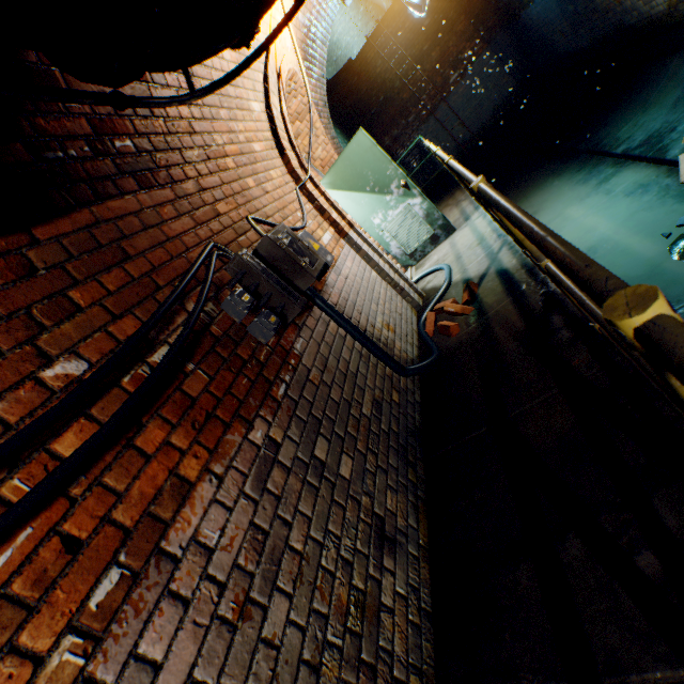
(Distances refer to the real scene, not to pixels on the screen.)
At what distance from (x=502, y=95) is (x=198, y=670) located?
1307cm

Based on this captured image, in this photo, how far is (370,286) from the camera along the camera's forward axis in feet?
12.9

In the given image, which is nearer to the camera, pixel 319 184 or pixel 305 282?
pixel 305 282

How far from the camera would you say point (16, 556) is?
0.88 metres

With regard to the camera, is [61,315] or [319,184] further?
[319,184]

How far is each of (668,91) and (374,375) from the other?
595 cm

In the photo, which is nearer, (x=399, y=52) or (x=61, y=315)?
(x=61, y=315)

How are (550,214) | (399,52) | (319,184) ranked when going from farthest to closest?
(399,52), (550,214), (319,184)

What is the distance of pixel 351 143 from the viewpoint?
16.8 feet

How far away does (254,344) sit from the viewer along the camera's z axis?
1.99 metres

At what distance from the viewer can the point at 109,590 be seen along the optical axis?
971 millimetres

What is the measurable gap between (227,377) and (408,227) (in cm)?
475

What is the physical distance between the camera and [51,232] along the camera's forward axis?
136 cm

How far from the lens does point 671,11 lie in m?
4.62

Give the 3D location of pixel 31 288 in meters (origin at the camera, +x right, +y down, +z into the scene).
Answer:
(-1.11, -0.19, 1.22)

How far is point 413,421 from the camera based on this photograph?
2.76 m

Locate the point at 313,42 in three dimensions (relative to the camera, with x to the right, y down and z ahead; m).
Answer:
(-0.46, -4.83, 5.52)

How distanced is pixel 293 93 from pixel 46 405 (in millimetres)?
5337

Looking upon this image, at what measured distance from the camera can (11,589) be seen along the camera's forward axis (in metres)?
0.85

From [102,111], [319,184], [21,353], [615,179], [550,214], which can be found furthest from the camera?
[550,214]

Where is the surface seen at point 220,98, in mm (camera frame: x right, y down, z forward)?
(-1027, -2059, 2896)

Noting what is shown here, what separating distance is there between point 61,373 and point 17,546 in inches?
20.6

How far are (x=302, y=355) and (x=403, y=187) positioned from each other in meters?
4.00
